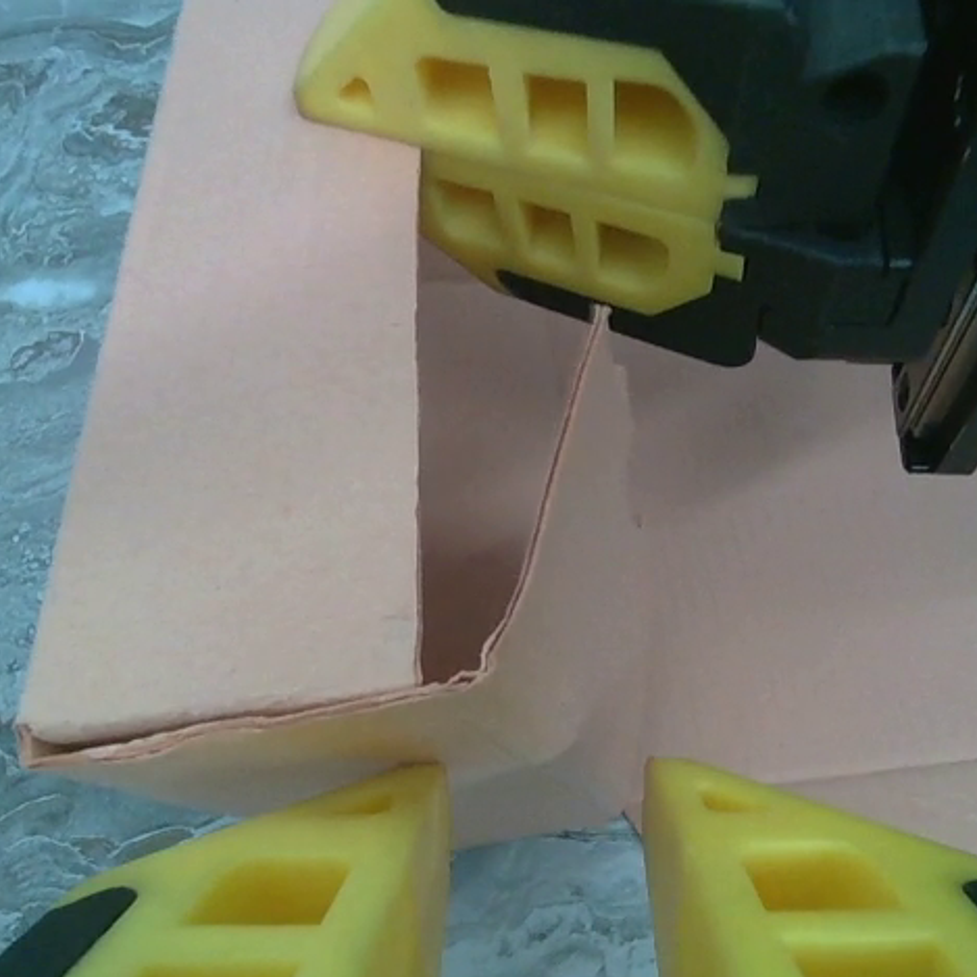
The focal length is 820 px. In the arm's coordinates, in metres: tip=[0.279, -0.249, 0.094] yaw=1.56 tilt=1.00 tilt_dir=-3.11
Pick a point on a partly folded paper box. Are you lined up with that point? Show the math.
Partly folded paper box: pixel (269, 417)
Spot straight below the gripper: (567, 889)
Gap right in the picture ≈ -0.027 m
Gap up in the picture ≈ 0.034 m
Picture right, in the arm's axes = (cos(yaw), sin(yaw)) = (cos(1.56), sin(1.56)) = (0.011, 1.000)
Picture up, in the arm's axes = (-sin(yaw), cos(yaw)) = (-1.000, 0.011)
Move = gap right × picture right + gap up × picture up = -0.027 × (0.011, 1.000) + 0.034 × (-1.000, 0.011) = (-0.034, -0.027) m
New position = tip + move = (0.279, -0.249) + (-0.034, -0.027) = (0.245, -0.276) m
Length of the move = √((-0.034)² + (-0.027)²) = 0.043 m
Lined up (within 0.02 m)? 0.043 ≥ 0.02, so no
